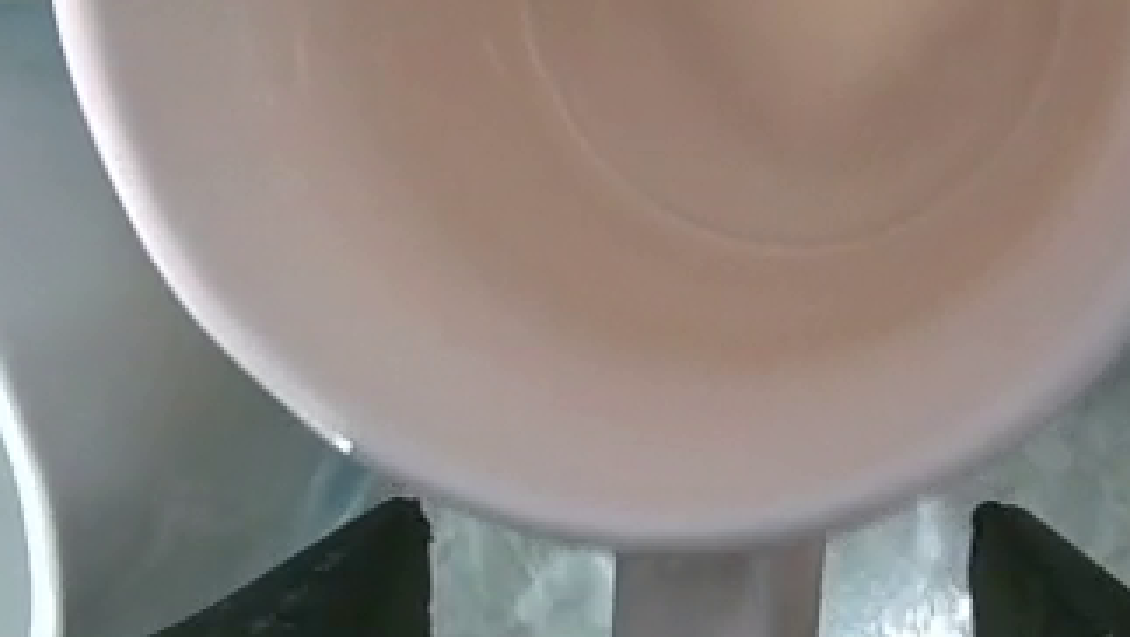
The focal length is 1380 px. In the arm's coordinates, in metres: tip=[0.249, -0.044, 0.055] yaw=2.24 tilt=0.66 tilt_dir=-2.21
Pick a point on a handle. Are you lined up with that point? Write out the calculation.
Handle: pixel (708, 628)
Going straight down, the gripper lands at: (698, 538)
Gap right in the image ≈ 0.008 m
Gap up in the image ≈ 0.002 m
Image right, in the arm's axes = (cos(yaw), sin(yaw)) = (cos(2.24), sin(2.24)) = (-0.620, 0.784)
Image up, in the arm's axes = (-sin(yaw), cos(yaw)) = (-0.784, -0.620)
Move = gap right × image right + gap up × image up = 0.008 × (-0.620, 0.784) + 0.002 × (-0.784, -0.620) = (-0.007, 0.005) m
Goal = tip + move = (0.249, -0.044) + (-0.007, 0.005) = (0.242, -0.039) m
Length of the move = √((-0.007)² + 0.005²) = 0.009 m
Lined up (within 0.02 m)? 0.009 < 0.02, so yes
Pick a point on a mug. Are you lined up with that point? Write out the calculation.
Mug: pixel (687, 57)
Going straight down, the gripper lands at: (698, 538)
Gap right in the image ≈ -0.006 m
Gap up in the image ≈ 0.051 m
Image right, in the arm's axes = (cos(yaw), sin(yaw)) = (cos(2.24), sin(2.24)) = (-0.620, 0.784)
Image up, in the arm's axes = (-sin(yaw), cos(yaw)) = (-0.784, -0.620)
Move = gap right × image right + gap up × image up = -0.006 × (-0.620, 0.784) + 0.051 × (-0.784, -0.620) = (-0.036, -0.036) m
Goal = tip + move = (0.249, -0.044) + (-0.036, -0.036) = (0.213, -0.080) m
Length of the move = √((-0.036)² + (-0.036)²) = 0.051 m
Lined up (within 0.02 m)? 0.051 ≥ 0.02, so no
